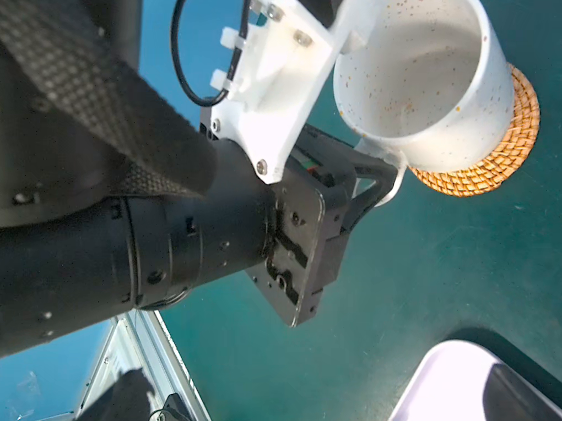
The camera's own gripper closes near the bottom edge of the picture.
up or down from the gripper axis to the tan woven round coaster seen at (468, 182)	down
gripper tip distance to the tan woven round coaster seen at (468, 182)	23.5 cm
